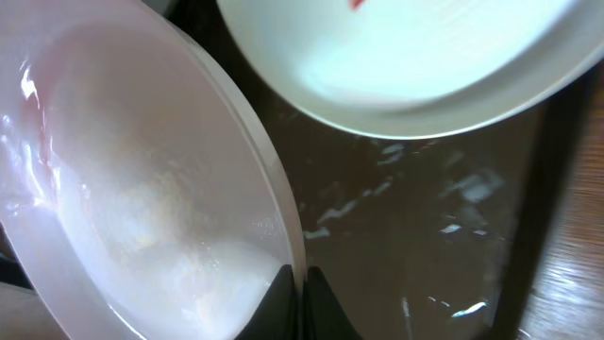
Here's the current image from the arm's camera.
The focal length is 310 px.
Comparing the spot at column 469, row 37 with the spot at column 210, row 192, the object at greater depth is the spot at column 469, row 37.
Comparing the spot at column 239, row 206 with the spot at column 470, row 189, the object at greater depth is the spot at column 470, row 189.
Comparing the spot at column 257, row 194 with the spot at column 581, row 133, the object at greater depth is the spot at column 581, row 133.
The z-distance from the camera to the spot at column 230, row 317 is 123 millimeters.
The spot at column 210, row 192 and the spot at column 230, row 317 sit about 53 millimeters from each other.
